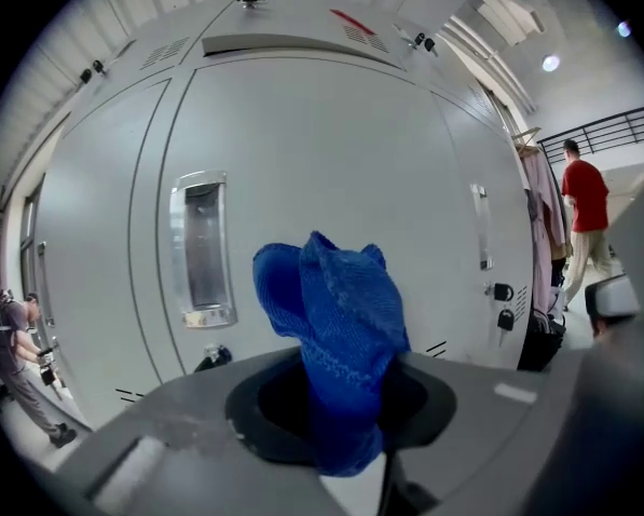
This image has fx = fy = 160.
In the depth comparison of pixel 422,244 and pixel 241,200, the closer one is pixel 241,200.
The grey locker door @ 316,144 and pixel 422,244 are 12 centimeters apart.
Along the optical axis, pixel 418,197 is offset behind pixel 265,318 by 2 centimeters.
